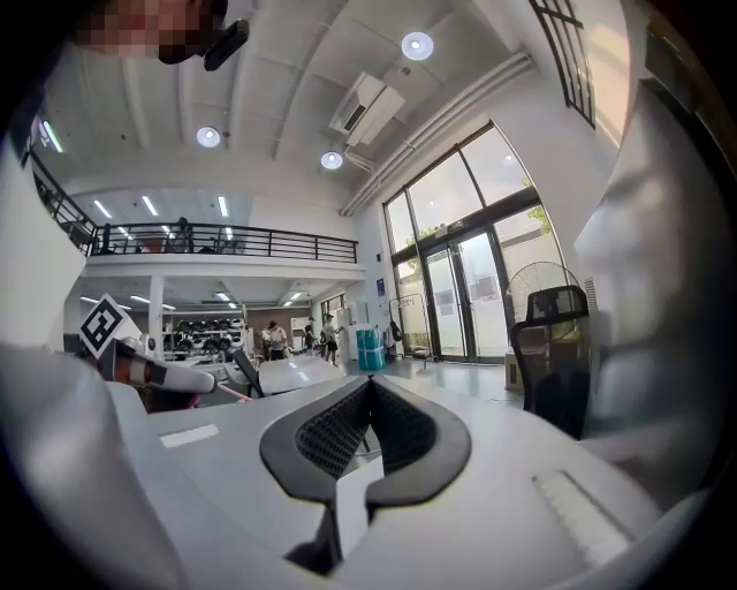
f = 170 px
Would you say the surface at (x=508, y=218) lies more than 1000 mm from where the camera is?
yes
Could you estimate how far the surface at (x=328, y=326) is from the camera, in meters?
5.162 m
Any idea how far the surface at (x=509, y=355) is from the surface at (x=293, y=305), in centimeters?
708.9 cm
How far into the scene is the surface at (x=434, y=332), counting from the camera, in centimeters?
357.0 cm
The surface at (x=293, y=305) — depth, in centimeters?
681.5 cm
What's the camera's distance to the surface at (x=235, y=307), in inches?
232.6 in
